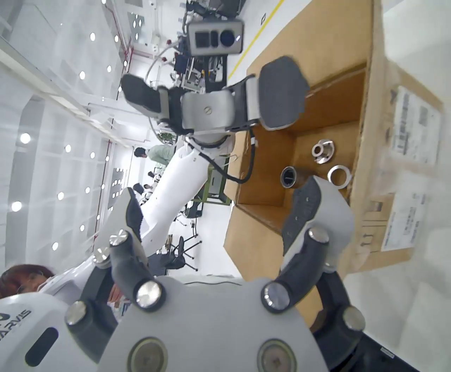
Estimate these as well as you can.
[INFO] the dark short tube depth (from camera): 42.1 centimetres
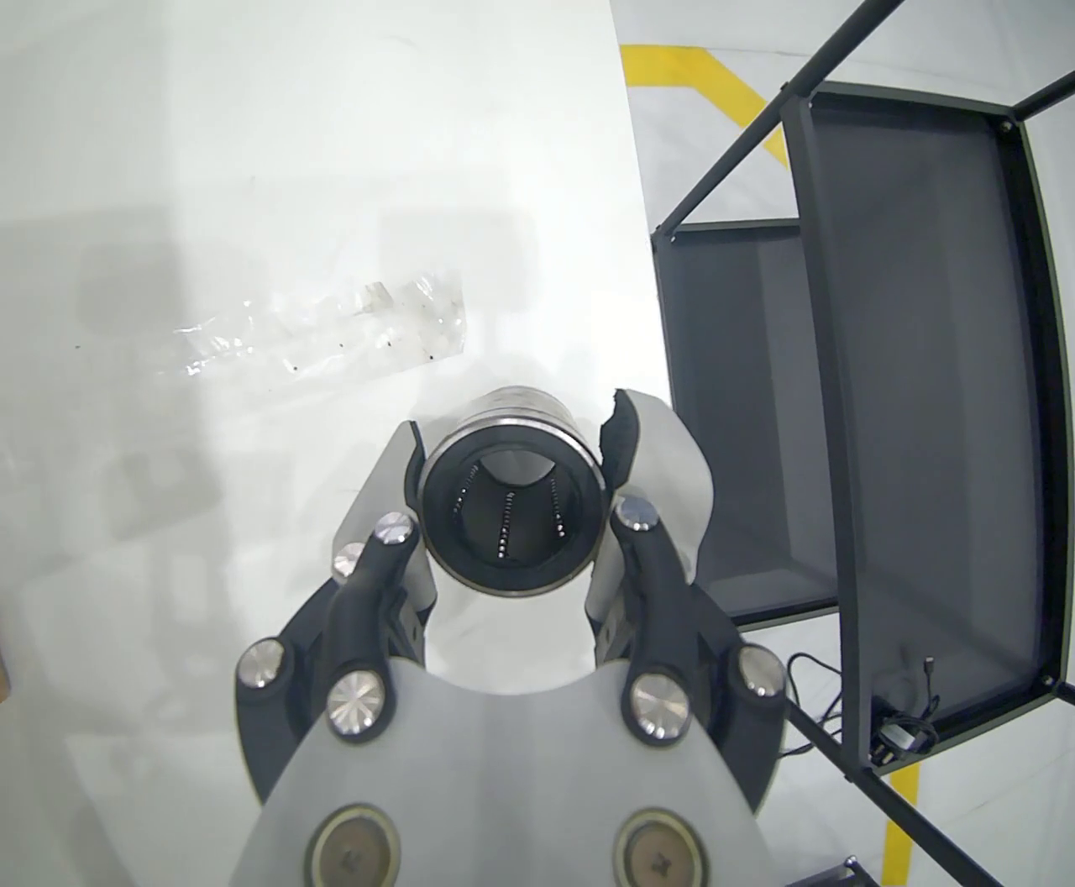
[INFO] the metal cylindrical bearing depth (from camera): 12.8 centimetres
